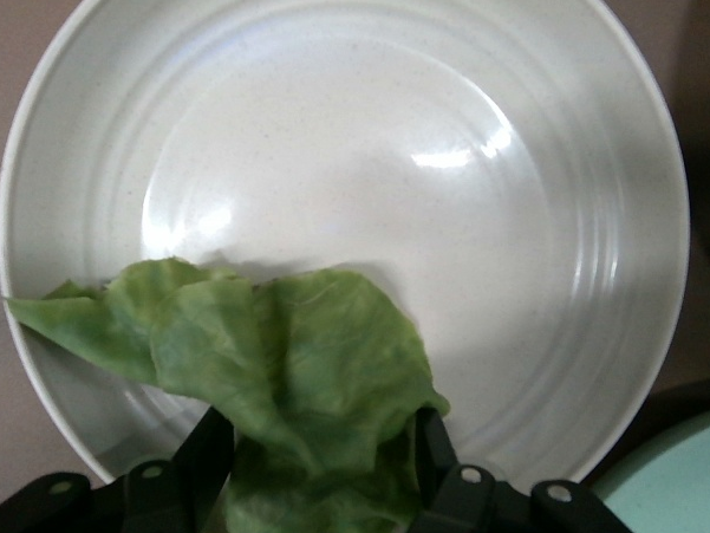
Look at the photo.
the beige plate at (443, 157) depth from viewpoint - 14.7cm.
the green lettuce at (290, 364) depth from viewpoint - 12.4cm.
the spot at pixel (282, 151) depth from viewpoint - 14.6cm.
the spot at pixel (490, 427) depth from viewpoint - 15.4cm.
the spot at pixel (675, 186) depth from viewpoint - 13.0cm.
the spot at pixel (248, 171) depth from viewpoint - 14.6cm.
